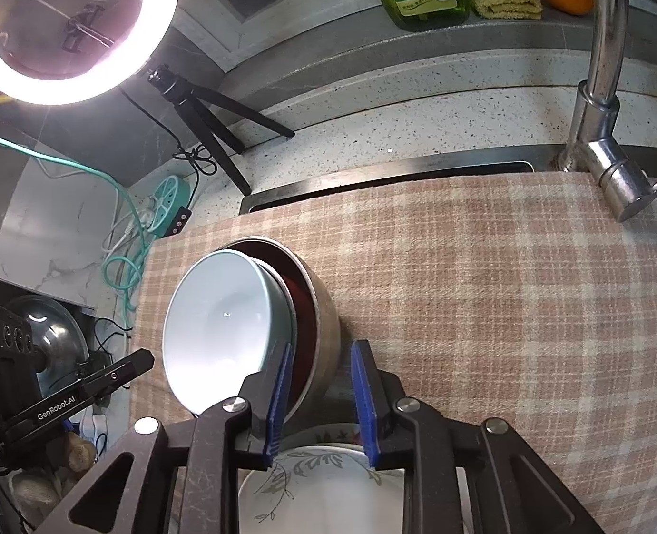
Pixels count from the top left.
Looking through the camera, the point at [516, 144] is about 23.2 cm away.
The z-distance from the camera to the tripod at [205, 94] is 27.6 cm.
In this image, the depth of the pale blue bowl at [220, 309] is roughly 18.8 cm.
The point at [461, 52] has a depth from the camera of 23.4 cm.
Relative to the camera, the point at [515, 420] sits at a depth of 14.7 cm.
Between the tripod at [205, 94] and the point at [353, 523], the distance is 43.4 cm.
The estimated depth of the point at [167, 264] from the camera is 38.5 cm.
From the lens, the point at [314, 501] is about 16.6 cm away.
